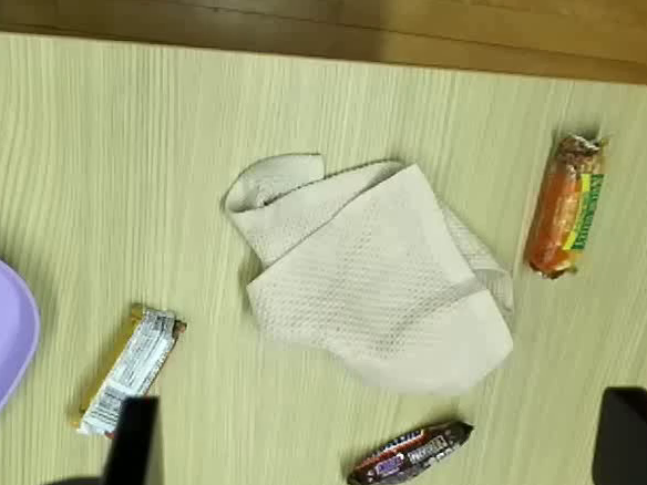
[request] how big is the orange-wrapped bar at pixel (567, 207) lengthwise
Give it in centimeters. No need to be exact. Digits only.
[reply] 12
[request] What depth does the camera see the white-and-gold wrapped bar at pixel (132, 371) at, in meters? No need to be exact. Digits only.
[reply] 0.66
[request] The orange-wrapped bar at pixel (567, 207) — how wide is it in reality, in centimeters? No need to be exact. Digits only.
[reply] 5
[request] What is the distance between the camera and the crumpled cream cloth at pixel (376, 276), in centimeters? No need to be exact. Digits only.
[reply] 68
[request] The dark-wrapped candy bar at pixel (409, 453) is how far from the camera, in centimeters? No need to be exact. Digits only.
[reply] 76
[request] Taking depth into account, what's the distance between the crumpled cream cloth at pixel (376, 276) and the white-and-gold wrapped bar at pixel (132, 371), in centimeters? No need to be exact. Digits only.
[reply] 22
